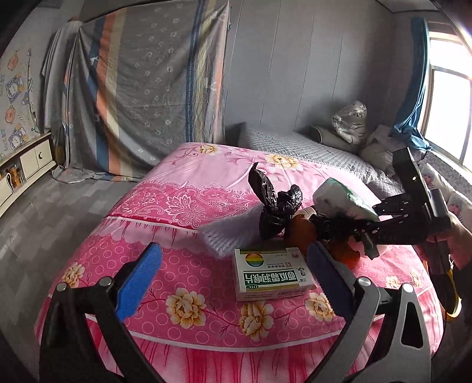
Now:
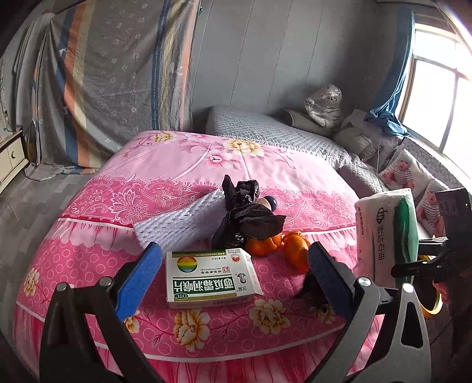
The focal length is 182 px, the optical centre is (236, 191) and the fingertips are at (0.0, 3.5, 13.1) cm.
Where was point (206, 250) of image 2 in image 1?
[269, 249]
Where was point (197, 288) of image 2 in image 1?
[266, 280]
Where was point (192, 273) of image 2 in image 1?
[260, 267]
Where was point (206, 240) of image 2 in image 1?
[266, 241]
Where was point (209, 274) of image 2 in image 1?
[275, 268]
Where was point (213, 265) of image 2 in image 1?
[277, 260]
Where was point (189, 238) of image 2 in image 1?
[250, 239]
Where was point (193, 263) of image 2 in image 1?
[260, 259]
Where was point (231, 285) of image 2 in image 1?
[293, 277]
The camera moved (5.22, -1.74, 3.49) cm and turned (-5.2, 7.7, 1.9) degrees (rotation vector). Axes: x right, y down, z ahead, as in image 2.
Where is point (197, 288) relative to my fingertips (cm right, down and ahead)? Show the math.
In image 1: (266, 280)
Lens distortion: too large to triangulate
Estimated depth ≈ 16.8 cm
Right of the camera ≈ -4.0 cm
Down from the camera ≈ 10.2 cm
From the fingertips = (right, down, depth) − fingertips = (-4.0, 10.2, 16.8) − (0.0, 3.5, 13.1) = (-4.0, 6.7, 3.7) cm
Is that point where the fingertips would close? no
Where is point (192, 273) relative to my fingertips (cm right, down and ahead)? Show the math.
In image 1: (260, 267)
Lens distortion: too large to triangulate
Estimated depth ≈ 18.3 cm
Right of the camera ≈ -4.9 cm
Down from the camera ≈ 9.1 cm
From the fingertips = (right, down, depth) − fingertips = (-4.9, 9.1, 18.3) − (0.0, 3.5, 13.1) = (-4.9, 5.6, 5.2) cm
Is that point where the fingertips would close? no
